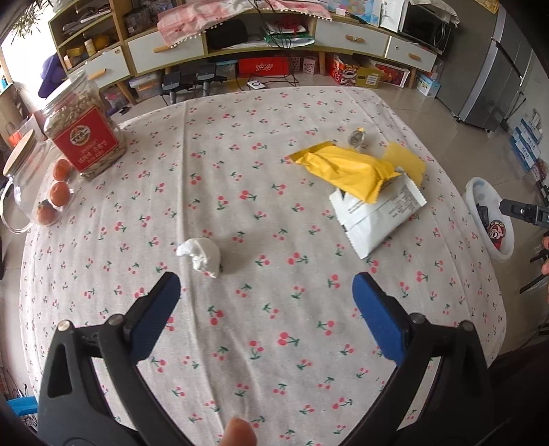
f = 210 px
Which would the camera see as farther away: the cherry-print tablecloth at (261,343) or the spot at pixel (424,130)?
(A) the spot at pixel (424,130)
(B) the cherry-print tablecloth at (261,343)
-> A
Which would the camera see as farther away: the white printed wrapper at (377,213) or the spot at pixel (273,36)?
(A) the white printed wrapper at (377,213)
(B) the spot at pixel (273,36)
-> B
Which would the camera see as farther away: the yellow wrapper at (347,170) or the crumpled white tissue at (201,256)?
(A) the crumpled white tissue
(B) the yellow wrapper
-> B
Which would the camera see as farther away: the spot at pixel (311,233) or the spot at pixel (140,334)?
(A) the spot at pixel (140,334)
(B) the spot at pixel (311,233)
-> B
